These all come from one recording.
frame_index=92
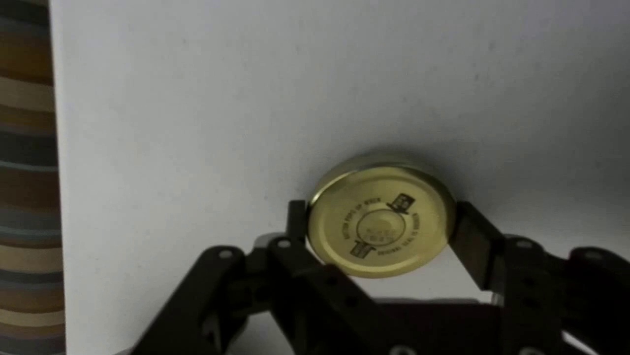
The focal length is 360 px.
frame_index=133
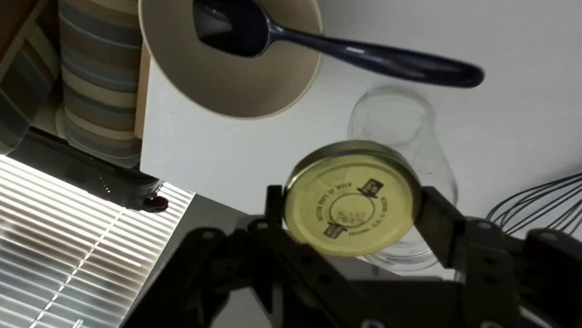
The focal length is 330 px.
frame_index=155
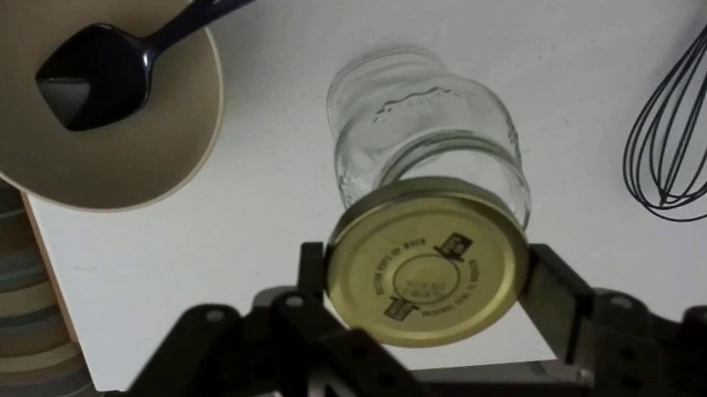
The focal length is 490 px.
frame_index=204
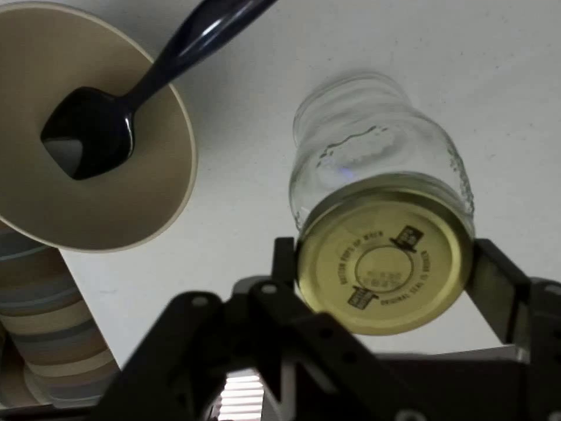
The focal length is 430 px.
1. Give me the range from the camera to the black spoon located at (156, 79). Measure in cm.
22.6 cm
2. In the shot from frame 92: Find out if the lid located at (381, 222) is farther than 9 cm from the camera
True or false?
True
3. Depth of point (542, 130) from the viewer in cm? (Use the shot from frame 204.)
30.2 cm
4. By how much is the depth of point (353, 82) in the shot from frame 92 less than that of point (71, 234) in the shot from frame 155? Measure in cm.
20.9 cm
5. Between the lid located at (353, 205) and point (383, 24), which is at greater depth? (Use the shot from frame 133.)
Point (383, 24)
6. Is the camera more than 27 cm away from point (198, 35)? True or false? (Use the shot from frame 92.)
False
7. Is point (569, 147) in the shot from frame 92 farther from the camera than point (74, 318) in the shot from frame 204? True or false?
False
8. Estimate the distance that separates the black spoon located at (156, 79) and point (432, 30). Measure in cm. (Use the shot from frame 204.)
17.8 cm
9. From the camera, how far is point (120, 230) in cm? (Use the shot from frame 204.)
29.2 cm
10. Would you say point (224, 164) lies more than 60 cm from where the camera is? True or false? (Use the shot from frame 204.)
False
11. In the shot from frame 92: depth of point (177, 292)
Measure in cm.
9.5 cm
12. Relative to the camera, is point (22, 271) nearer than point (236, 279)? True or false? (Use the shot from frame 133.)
False
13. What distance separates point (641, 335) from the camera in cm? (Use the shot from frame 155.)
10.4 cm
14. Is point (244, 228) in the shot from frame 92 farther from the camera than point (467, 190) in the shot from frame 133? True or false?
False
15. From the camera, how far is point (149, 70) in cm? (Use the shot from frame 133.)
37.1 cm
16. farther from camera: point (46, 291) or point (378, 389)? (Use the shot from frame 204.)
Point (46, 291)
